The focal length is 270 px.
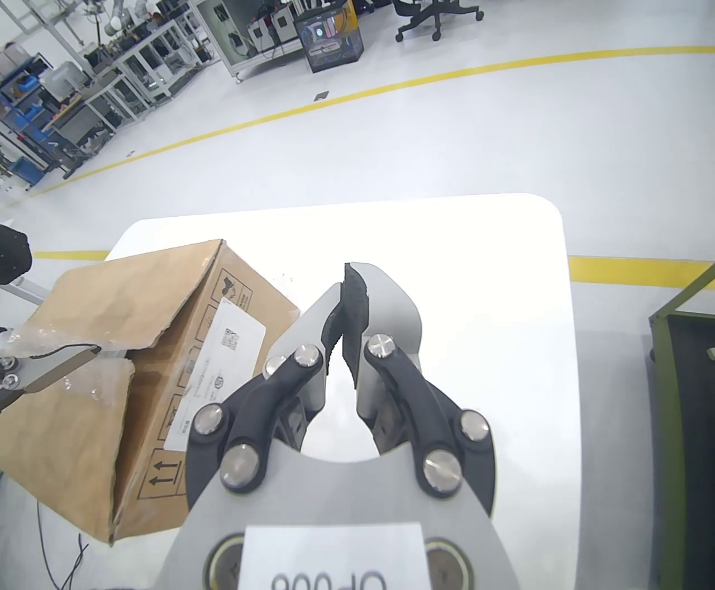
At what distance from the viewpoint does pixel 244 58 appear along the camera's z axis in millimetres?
2922

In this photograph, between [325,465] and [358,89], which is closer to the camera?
[325,465]

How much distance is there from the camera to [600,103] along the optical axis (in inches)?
45.89

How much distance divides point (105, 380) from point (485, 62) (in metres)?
2.381

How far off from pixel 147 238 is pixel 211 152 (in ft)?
6.897

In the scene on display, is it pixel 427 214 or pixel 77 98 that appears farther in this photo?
pixel 77 98

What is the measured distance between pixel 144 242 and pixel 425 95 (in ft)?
5.952

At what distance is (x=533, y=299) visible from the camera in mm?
284

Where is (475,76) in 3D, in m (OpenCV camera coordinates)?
(0.820, -1.313, 1.598)

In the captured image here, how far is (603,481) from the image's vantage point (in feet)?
1.889

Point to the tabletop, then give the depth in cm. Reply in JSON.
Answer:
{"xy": [491, 270], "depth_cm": 31.8}

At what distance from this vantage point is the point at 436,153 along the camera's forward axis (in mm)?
1370

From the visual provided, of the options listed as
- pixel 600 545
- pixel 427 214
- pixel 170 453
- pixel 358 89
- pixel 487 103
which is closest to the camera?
pixel 170 453

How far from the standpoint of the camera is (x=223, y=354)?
0.249m

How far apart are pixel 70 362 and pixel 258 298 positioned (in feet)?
0.519

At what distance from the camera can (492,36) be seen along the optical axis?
179.1 centimetres

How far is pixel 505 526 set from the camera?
0.672 ft

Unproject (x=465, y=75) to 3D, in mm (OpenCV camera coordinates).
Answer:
(772, -1354, 1644)
